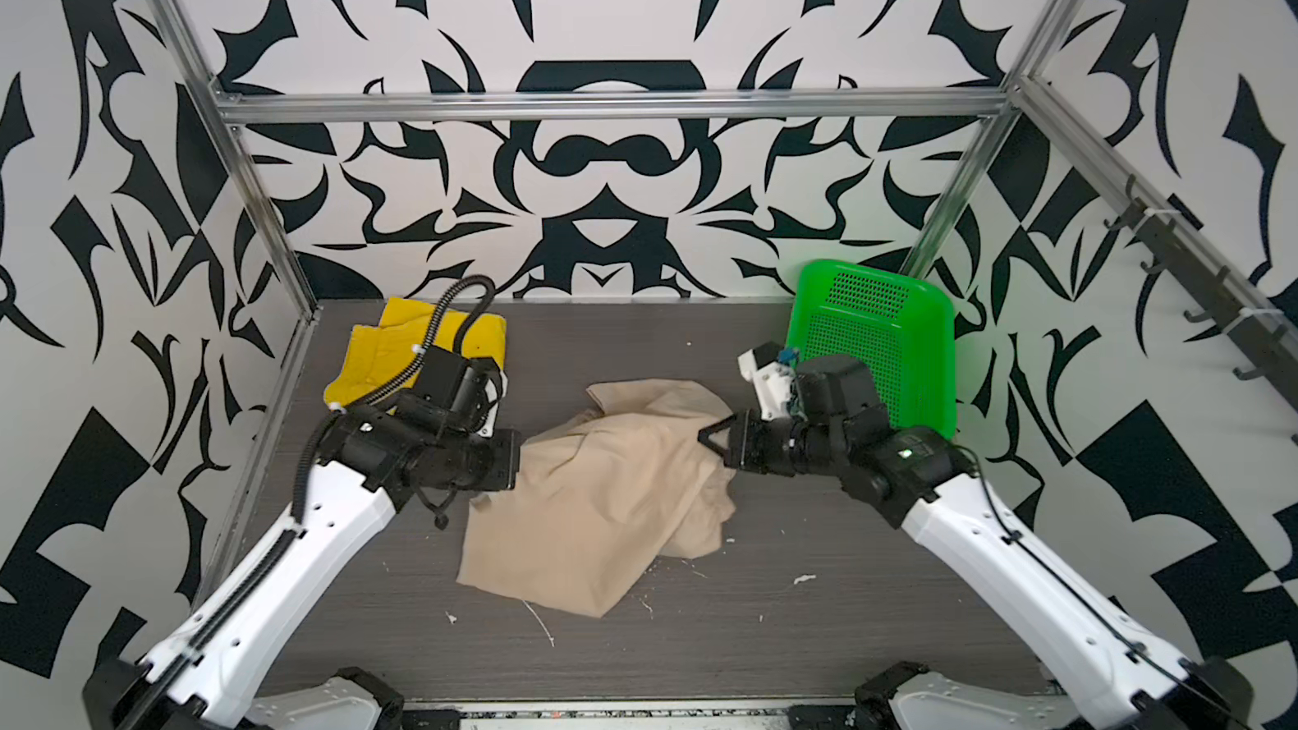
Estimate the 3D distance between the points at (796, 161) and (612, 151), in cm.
31.7
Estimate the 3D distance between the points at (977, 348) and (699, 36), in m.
0.687
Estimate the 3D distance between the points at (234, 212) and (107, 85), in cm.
31.2
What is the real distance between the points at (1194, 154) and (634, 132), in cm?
69.7
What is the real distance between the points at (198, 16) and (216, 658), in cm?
87.9
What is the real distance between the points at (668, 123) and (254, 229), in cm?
74.8
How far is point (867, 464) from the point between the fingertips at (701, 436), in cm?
24.3
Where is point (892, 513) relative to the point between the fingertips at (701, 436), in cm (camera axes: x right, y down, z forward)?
11.9, 4.0, -23.0
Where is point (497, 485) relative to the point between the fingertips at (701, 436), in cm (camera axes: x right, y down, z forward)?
-23.7, 3.9, -11.0
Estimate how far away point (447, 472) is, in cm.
59.3
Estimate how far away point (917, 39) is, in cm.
90.6
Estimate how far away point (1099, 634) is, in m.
0.426
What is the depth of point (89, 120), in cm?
72.8
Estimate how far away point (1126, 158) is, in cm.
77.1
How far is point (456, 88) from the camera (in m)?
0.955
